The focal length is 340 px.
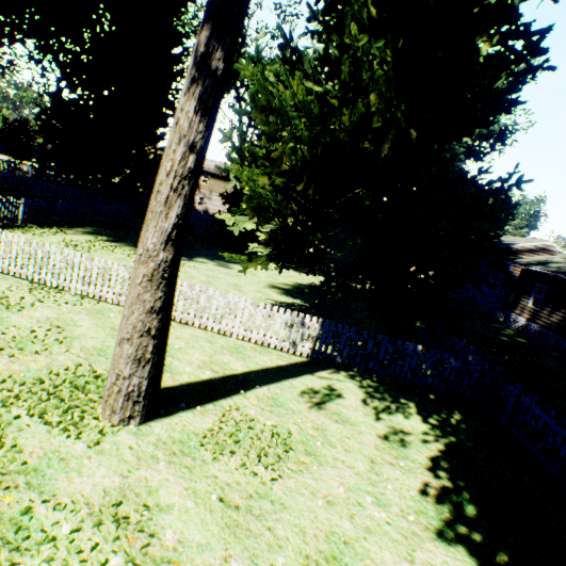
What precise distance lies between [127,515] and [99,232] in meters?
18.7

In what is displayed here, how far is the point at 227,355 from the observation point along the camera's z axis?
909cm

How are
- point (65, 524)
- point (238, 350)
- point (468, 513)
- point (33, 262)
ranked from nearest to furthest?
1. point (65, 524)
2. point (468, 513)
3. point (238, 350)
4. point (33, 262)

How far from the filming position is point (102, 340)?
8.18m

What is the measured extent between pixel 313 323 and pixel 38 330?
6727mm

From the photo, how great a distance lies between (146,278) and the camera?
526cm

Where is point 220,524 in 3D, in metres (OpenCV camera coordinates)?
(-0.80, 3.06, 4.52)

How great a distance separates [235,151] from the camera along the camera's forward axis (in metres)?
13.4

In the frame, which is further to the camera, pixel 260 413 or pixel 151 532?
pixel 260 413

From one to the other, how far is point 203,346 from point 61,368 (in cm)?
327

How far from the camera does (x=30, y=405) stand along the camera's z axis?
18.3ft

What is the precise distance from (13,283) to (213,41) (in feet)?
30.7

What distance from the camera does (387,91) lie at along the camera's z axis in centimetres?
935

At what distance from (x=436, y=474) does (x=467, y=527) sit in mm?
1062

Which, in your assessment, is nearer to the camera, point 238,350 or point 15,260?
point 238,350

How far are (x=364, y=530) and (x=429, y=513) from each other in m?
1.35

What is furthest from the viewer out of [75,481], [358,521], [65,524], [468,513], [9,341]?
[9,341]

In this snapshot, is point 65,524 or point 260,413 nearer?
point 65,524

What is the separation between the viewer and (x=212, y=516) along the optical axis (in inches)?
181

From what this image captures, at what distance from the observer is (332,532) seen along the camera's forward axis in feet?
15.9

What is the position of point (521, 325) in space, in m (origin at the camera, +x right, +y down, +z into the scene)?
(17.36, 3.04, 24.84)

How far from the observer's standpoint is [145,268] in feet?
17.3

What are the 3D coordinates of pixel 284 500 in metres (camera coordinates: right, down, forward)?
(0.01, 3.14, 5.14)
